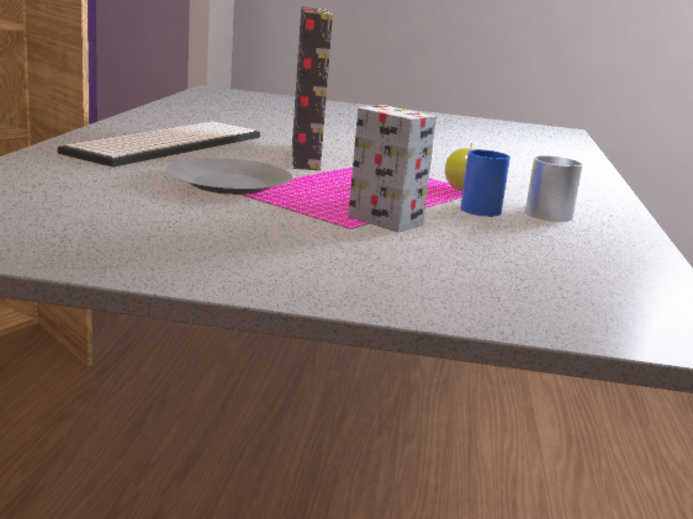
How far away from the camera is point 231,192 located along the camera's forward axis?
4.351 ft

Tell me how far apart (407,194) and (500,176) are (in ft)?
0.682

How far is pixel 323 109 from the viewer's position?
151.8 cm

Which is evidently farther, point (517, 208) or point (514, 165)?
point (514, 165)

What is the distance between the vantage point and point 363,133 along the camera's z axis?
121.9 cm

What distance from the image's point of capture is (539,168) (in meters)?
1.350

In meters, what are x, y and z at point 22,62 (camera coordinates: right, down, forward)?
(-0.900, -0.549, 2.348)

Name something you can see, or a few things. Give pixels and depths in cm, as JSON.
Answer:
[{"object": "mug", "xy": [554, 187], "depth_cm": 134.2}, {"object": "plate", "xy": [229, 175], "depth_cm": 143.3}, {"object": "keyboard", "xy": [157, 143], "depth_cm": 156.9}, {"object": "box", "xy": [311, 88], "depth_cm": 150.4}]

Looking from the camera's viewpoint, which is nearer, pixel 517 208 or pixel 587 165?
pixel 517 208

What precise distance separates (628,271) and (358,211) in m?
0.399

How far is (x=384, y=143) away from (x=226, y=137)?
588 mm

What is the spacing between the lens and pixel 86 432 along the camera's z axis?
204.0 centimetres

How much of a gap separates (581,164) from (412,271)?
45.4 cm

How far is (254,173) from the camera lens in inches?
56.99

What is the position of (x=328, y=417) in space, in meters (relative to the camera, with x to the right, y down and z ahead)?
(-0.047, 0.419, 2.205)

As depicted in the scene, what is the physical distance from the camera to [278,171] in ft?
4.709

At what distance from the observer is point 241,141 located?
5.712ft
